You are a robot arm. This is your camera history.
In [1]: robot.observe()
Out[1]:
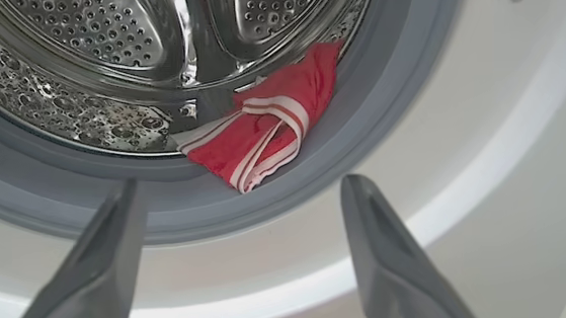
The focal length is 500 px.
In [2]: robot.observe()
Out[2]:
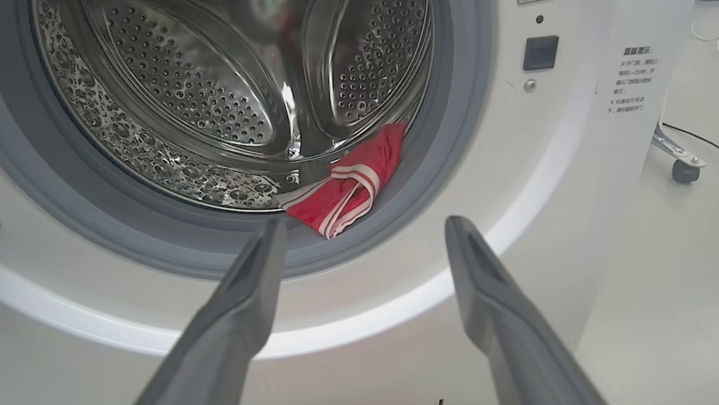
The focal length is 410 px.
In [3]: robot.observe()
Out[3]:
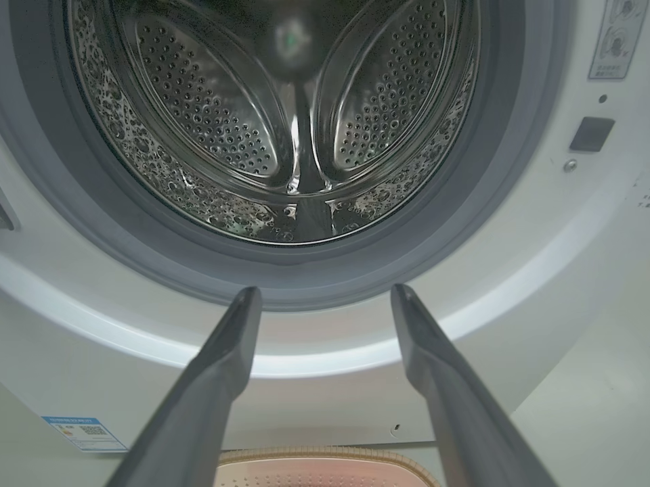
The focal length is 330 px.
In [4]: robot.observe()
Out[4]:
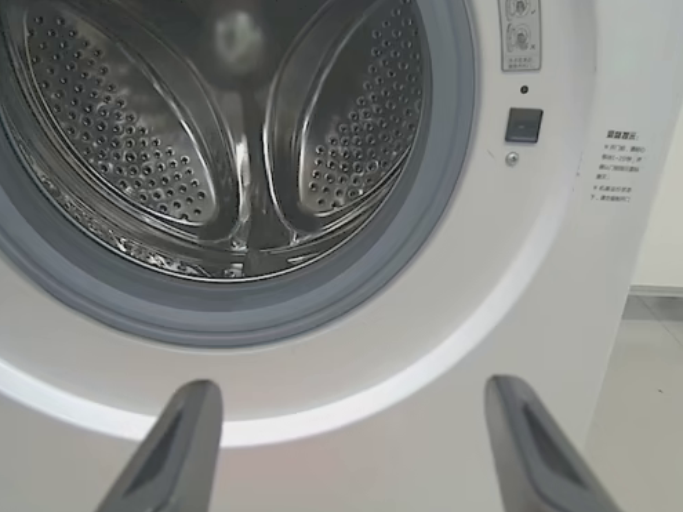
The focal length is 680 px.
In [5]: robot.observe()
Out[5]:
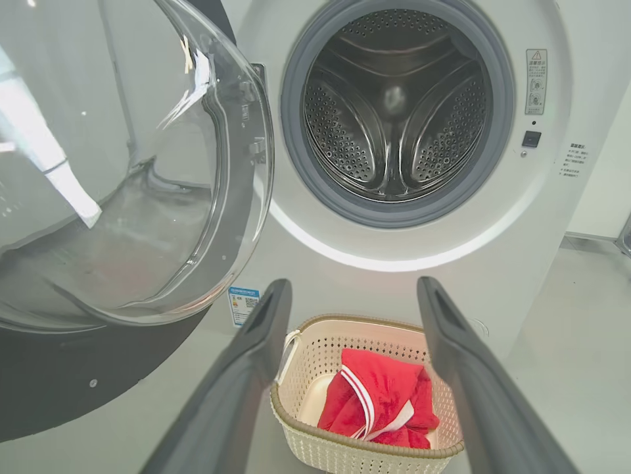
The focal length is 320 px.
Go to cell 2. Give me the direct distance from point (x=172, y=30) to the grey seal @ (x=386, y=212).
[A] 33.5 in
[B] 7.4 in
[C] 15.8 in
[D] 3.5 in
[C] 15.8 in
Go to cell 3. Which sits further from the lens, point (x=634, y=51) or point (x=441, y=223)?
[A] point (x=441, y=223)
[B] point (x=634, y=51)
[A] point (x=441, y=223)
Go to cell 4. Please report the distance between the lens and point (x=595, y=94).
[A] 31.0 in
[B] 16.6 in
[B] 16.6 in
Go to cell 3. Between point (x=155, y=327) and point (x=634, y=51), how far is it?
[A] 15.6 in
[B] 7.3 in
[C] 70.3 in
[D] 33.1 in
[A] 15.6 in
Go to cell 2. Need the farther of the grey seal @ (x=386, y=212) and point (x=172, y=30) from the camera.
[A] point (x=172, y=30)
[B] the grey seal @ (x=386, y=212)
[A] point (x=172, y=30)
